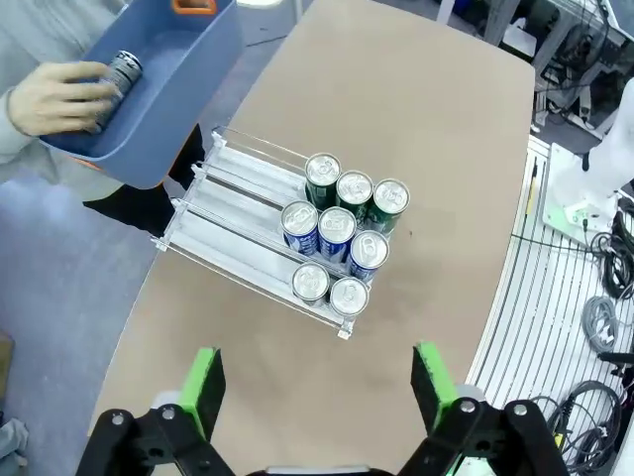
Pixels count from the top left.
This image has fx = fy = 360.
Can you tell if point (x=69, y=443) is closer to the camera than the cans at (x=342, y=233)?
no
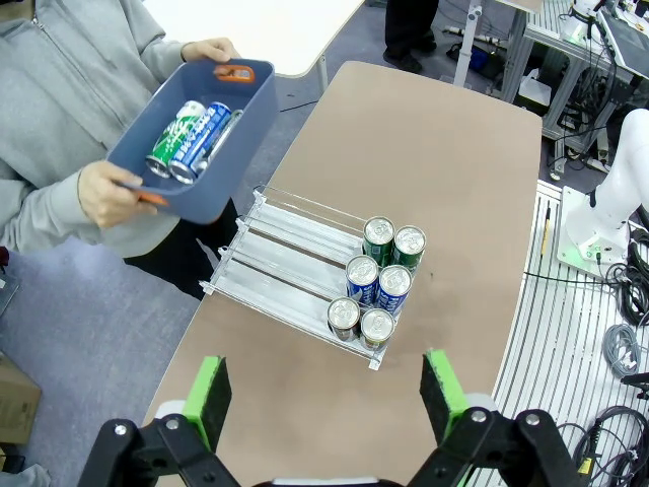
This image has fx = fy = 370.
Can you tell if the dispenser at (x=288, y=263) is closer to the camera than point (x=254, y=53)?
yes
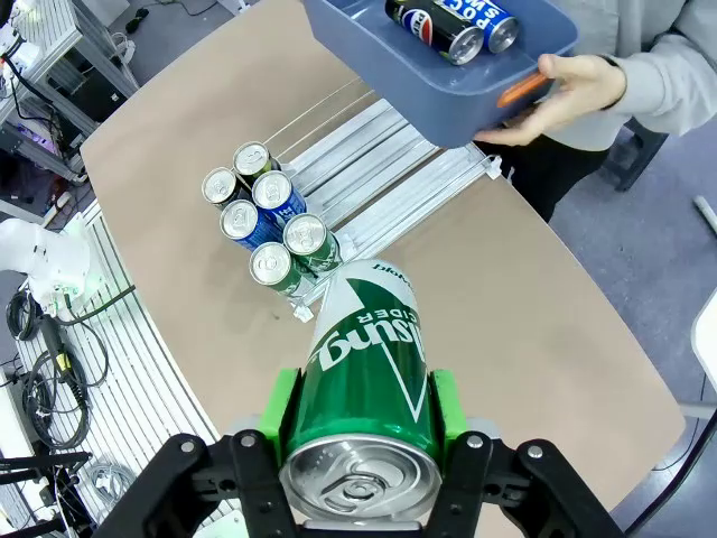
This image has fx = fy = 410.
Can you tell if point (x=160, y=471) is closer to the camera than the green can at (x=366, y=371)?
yes
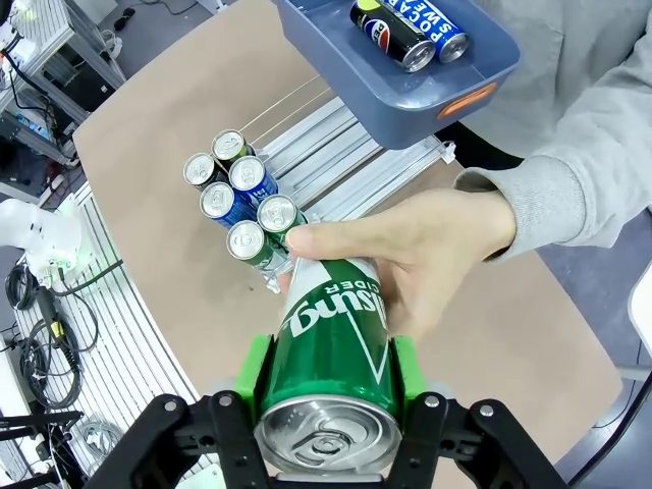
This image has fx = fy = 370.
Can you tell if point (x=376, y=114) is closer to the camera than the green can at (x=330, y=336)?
no
